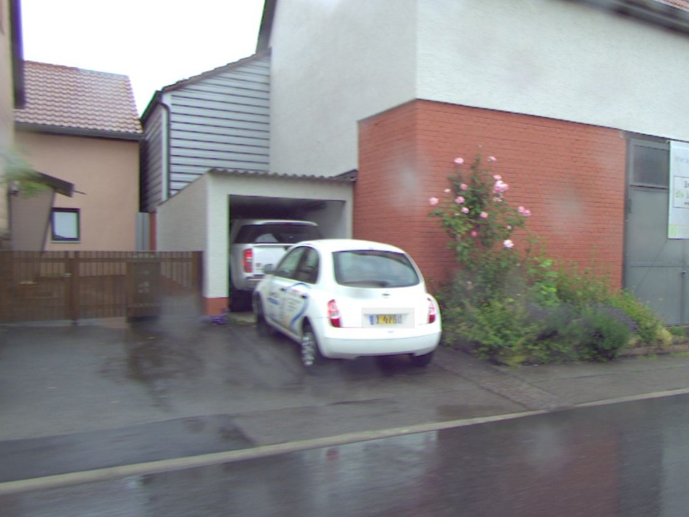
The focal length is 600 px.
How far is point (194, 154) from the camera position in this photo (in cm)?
1618

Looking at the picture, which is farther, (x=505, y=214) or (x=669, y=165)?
(x=669, y=165)

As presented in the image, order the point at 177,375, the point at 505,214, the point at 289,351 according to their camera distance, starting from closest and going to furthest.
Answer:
the point at 289,351 < the point at 505,214 < the point at 177,375

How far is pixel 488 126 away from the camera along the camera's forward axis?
10083 mm

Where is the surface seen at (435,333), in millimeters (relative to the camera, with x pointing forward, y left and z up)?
(7286, -1129, -875)

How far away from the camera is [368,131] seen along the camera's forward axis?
10.9m

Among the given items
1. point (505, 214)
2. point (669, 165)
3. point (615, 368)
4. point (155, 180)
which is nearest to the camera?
point (615, 368)

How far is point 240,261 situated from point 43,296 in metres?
3.09

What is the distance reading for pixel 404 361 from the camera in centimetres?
724

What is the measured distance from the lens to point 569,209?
10812 mm

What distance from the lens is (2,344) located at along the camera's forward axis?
8193 millimetres

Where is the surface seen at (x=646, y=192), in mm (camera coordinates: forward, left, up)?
(11589, -6131, 1294)

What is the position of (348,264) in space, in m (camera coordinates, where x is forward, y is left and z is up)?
(7.26, -0.06, -0.06)

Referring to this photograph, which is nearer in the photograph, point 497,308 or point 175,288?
point 497,308

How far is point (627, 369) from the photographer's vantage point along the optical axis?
776 centimetres

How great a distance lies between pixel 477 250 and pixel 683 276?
5.50 metres

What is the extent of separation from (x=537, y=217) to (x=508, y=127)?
5.38 ft

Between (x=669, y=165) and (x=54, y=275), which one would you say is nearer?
(x=54, y=275)

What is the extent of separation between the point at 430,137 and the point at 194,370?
5576mm

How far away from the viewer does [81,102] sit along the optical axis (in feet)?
63.6

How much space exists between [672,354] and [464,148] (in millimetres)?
4596

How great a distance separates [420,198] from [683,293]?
22.3ft

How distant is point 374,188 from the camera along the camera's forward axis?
10.7 m
